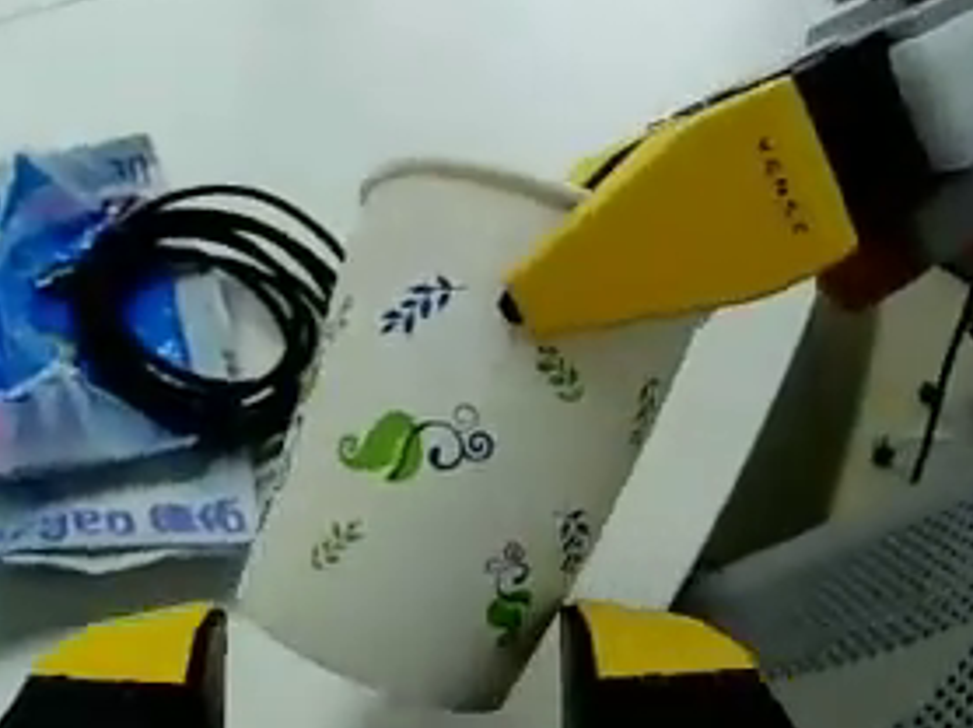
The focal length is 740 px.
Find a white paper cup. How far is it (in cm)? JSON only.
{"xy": [456, 456], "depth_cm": 10.4}
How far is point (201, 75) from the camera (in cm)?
45.1
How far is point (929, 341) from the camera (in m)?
1.587
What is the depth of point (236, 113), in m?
0.416
